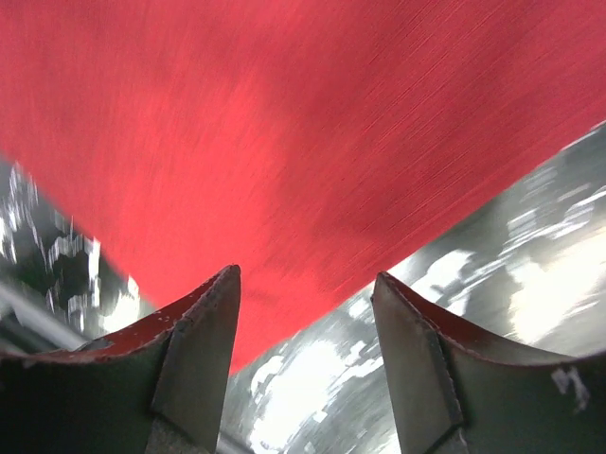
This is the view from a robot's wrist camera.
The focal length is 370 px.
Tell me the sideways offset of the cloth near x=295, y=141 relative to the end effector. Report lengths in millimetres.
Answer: Left 3 millimeters
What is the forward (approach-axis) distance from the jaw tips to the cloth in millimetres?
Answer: 66 millimeters
